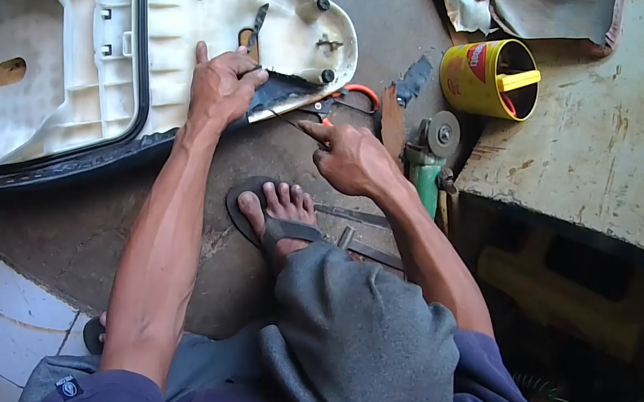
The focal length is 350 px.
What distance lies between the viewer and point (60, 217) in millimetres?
446

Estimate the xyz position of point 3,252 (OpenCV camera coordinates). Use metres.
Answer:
(-0.539, 0.088, 0.403)

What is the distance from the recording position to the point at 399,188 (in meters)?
0.359

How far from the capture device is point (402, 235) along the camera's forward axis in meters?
0.365

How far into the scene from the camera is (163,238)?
30.2cm

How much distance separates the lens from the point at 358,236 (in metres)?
0.652

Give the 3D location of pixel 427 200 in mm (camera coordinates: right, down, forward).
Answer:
(200, -1, 630)

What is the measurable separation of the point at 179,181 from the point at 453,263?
303 mm

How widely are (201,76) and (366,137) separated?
210 mm

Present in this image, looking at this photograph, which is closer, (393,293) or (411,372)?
(411,372)

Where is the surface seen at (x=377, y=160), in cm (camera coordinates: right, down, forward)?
(6.1, -4.3, 36.9)

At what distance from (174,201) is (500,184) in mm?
523

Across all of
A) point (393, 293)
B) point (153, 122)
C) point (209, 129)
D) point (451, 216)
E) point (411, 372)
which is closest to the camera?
point (411, 372)

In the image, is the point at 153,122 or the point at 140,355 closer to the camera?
the point at 140,355

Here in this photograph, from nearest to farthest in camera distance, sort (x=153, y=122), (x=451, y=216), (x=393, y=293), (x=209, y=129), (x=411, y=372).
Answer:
1. (x=411, y=372)
2. (x=393, y=293)
3. (x=209, y=129)
4. (x=153, y=122)
5. (x=451, y=216)

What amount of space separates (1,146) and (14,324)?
0.357m

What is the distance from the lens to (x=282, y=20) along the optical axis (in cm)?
47.5

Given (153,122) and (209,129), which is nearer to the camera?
(209,129)

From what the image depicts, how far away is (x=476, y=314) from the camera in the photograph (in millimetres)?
340

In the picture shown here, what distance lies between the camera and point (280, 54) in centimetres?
47.9

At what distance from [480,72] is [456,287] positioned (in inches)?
15.93

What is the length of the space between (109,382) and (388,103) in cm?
56.2

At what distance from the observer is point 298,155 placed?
57.7 centimetres
